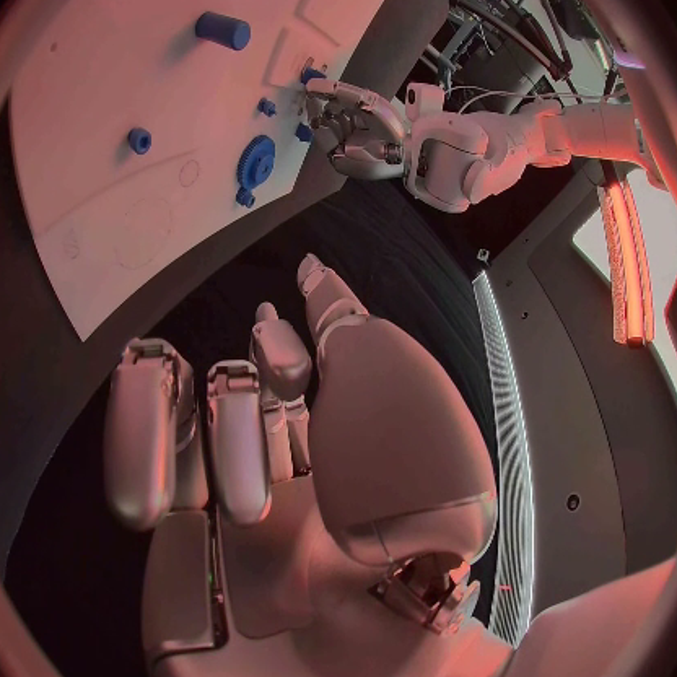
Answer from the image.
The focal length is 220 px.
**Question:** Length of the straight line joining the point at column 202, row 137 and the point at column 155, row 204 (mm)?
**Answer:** 63

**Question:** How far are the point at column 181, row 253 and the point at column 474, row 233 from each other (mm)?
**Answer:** 3243

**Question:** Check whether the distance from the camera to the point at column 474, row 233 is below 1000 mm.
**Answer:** No.

